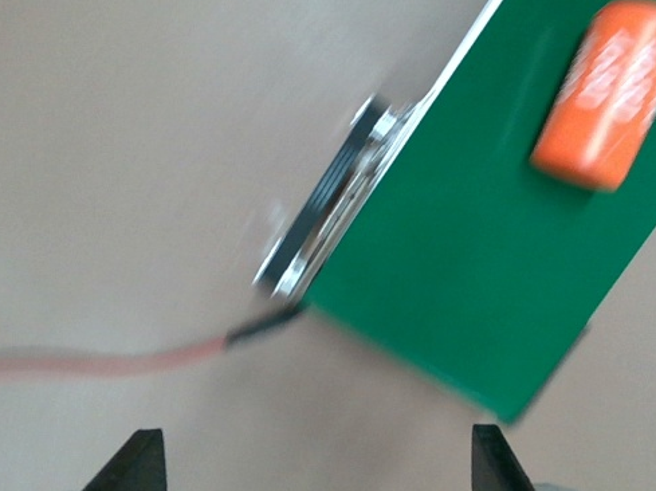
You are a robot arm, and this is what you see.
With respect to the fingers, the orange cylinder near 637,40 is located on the right.
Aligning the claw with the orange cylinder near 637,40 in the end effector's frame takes 5.9 in right and 6.0 in up.
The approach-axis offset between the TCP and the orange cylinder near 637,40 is 4.1 in.
